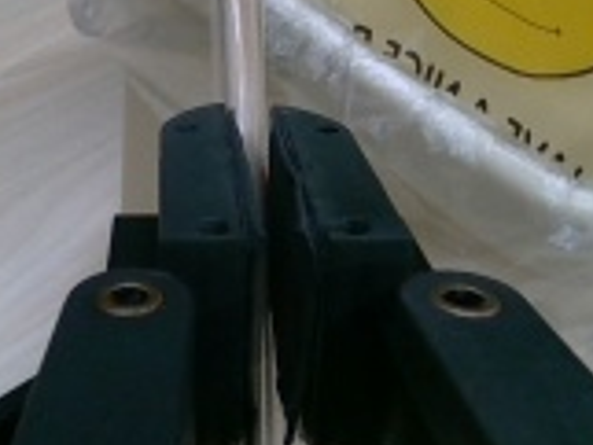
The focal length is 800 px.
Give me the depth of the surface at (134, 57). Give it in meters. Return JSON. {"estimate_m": 0.189}
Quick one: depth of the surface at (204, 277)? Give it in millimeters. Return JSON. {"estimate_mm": 80}
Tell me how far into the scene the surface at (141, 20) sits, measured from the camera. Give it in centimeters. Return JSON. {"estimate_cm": 18.5}
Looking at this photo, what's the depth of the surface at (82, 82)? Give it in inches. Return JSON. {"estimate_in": 13.3}
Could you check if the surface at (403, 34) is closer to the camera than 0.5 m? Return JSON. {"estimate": true}
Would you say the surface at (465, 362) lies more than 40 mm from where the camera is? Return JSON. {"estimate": true}
